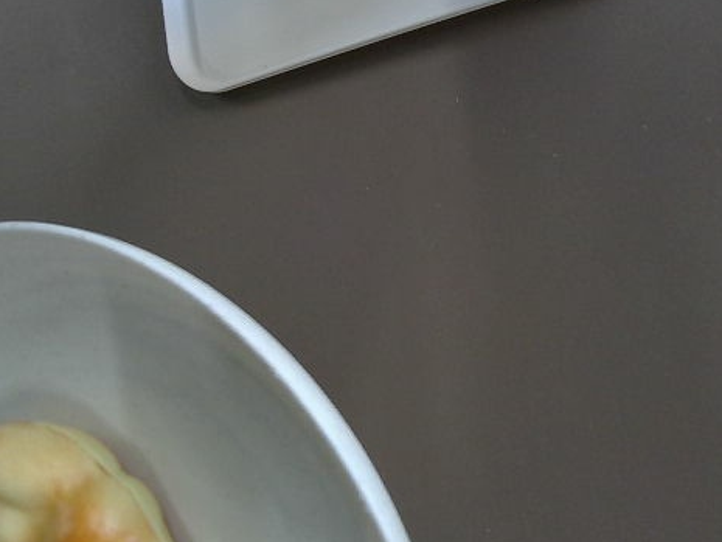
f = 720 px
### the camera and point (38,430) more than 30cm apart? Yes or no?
No.

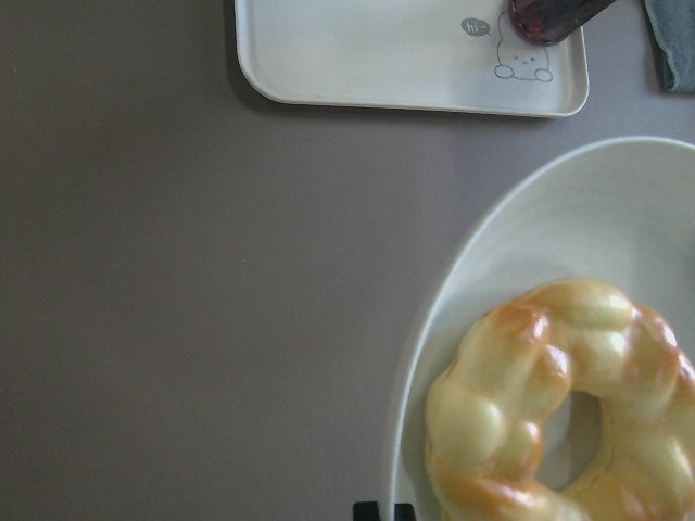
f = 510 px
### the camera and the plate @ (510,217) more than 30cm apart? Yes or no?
No.

